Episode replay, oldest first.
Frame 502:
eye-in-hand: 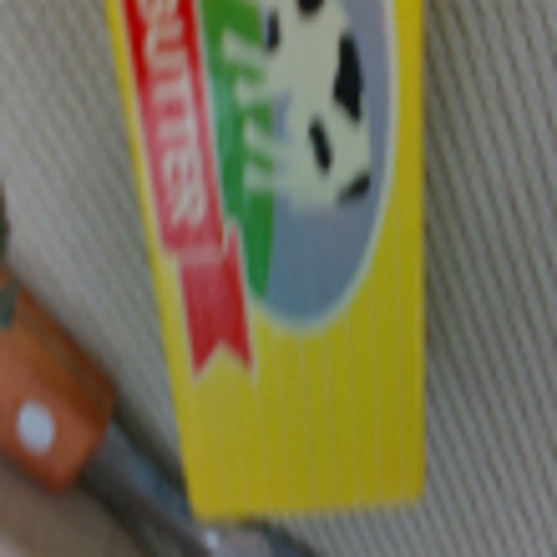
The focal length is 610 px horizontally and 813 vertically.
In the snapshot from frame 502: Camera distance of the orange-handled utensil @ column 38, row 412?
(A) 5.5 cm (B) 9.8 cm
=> B
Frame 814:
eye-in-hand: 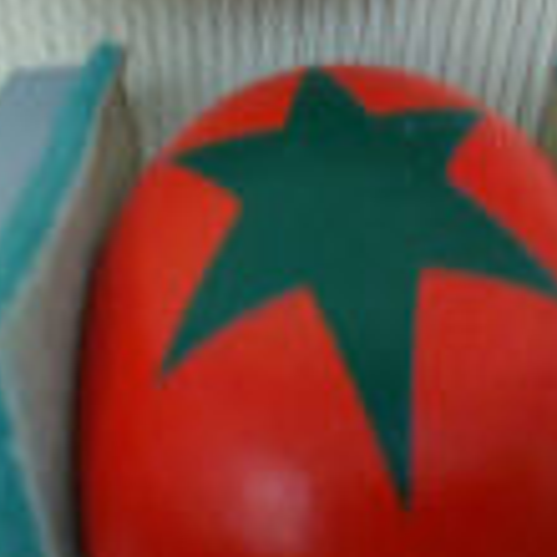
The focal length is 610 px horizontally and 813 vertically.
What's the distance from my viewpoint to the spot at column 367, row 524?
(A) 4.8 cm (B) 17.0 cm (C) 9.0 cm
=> A
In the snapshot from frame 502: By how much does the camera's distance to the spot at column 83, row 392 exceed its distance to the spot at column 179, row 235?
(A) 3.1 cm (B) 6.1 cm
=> A
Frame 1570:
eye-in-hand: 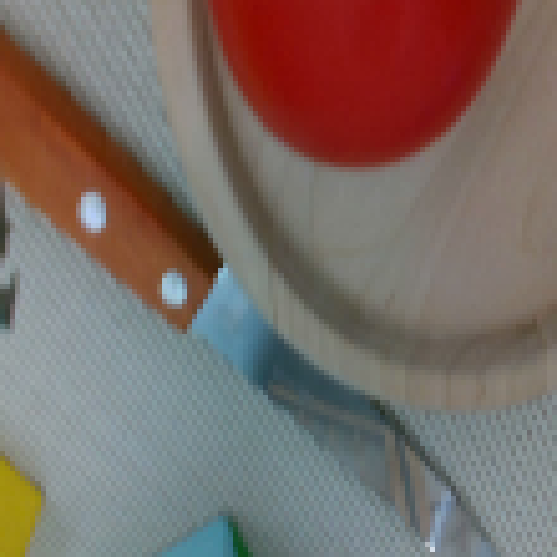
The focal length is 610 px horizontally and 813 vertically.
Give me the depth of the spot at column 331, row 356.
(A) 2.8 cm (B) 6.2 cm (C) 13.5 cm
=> C
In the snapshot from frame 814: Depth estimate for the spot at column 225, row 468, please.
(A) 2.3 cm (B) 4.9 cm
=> B
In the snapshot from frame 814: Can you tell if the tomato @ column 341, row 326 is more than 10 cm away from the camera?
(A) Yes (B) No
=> B
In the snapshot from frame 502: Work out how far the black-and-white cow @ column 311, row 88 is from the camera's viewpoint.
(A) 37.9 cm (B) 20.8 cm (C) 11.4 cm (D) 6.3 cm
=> D
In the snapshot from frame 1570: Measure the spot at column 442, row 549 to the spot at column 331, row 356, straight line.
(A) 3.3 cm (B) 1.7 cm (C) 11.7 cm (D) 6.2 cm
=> D
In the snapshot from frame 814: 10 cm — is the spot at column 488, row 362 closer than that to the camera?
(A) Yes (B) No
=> A
